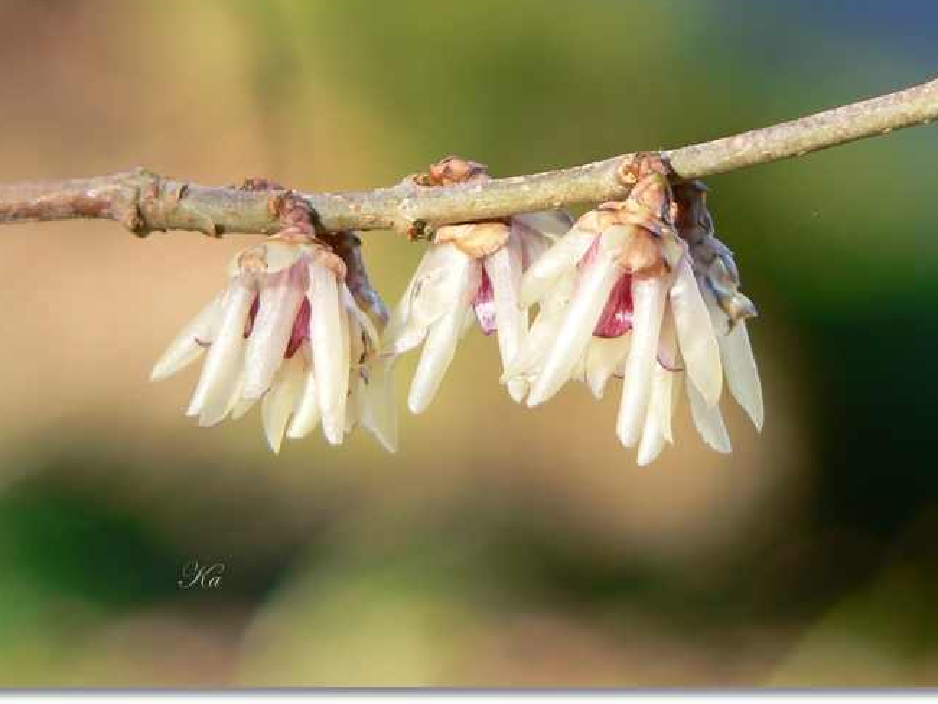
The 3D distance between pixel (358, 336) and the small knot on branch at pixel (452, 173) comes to 1.6 cm.
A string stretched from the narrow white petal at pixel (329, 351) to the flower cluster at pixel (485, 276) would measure 1.4 cm.
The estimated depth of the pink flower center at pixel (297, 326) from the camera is 11.8 cm.
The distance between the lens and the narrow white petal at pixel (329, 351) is 11.5 cm.
